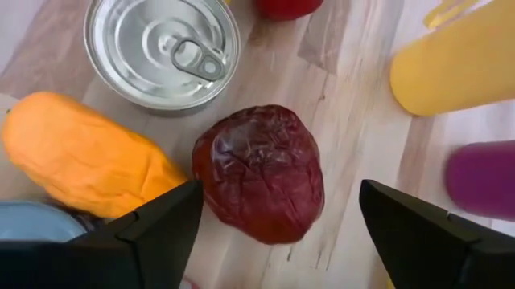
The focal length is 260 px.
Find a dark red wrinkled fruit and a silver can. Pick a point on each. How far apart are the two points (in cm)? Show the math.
Dark red wrinkled fruit: at (259, 173), depth ≈ 14.0 cm
Silver can: at (162, 48), depth ≈ 15.7 cm
Difference across the image ≈ 9.4 cm
Depth difference = 15.7 − 14.0 = 1.7 cm
Straight-line distance = √(difference across the image² + depth difference²) = √(9.4² + 1.7²) = 9.6 cm
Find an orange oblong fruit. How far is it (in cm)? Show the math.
Pixel: (84, 164)
Edge pixels: (65, 205), (111, 121)
Apparent size = √((111 − 65)² + (205 − 121)²) = 96 px
Physical size ≈ 5.2 cm
Depth = focal length × physical size ÷ apparent size = 260 × 5.2 ÷ 96 = 14.1 cm
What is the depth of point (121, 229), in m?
0.06
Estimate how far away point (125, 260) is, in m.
0.06
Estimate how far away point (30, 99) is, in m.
0.14
